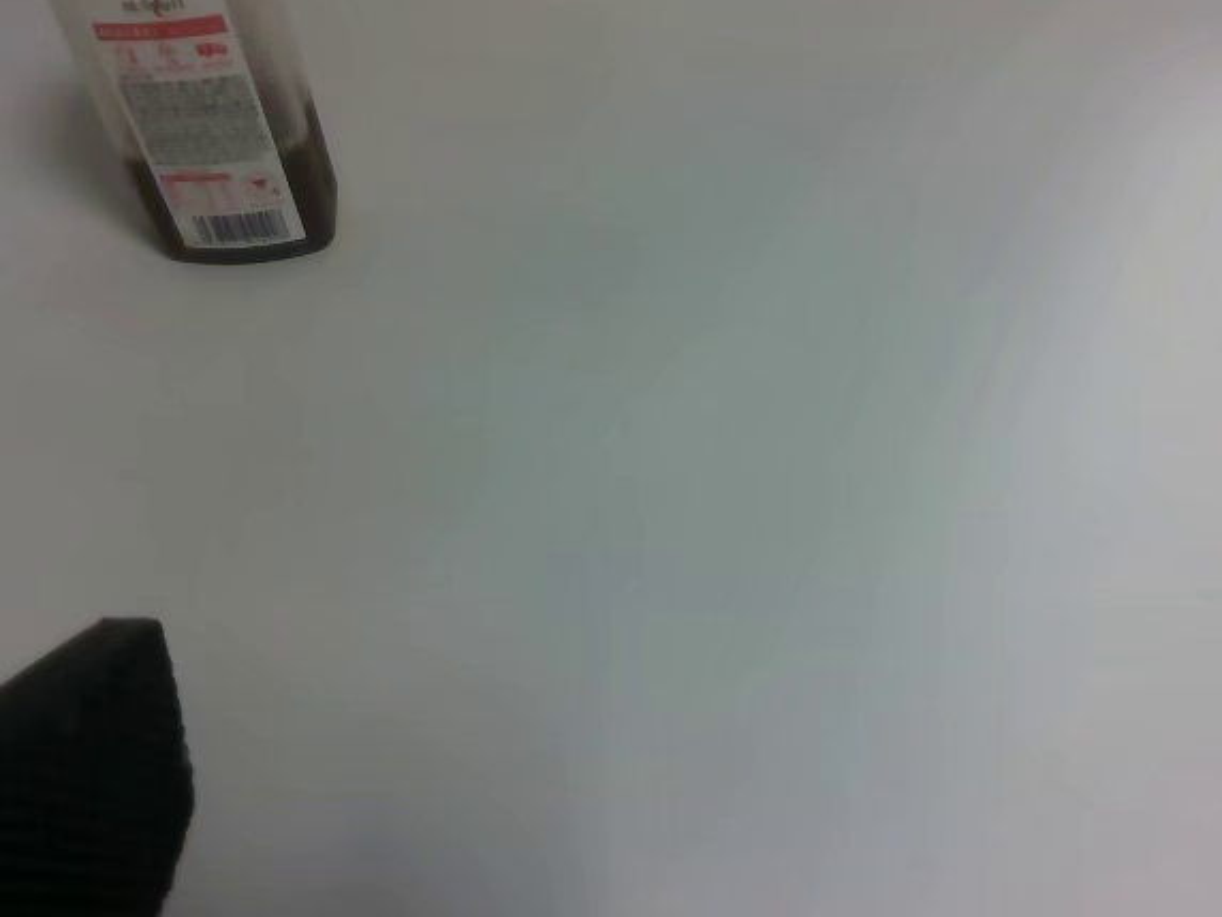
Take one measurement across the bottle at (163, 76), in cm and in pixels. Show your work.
Physical size ≈ 6.1 cm
Edge pixels: (94, 97), (291, 39)
Apparent size = sqrt((291 - 94)^2 + (97 - 39)^2) = 205 px
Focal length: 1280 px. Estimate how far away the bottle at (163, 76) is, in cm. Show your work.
Distance from the camera = focal length * physical size / apparent size = 1280 * 6.1 / 205 = 38.1 cm
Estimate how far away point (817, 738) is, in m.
0.35
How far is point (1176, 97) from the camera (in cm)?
51.7
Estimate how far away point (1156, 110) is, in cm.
51.2
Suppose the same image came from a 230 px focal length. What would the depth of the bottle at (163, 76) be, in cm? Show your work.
Distance from the camera = focal length * physical size / apparent size = 230 * 6.1 / 205 = 6.8 cm
